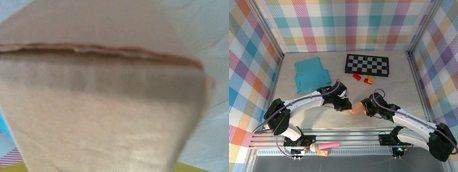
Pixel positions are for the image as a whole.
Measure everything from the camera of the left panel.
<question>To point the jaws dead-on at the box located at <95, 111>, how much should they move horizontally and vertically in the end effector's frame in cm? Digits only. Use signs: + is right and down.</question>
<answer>(-0.1, -4.8)</answer>
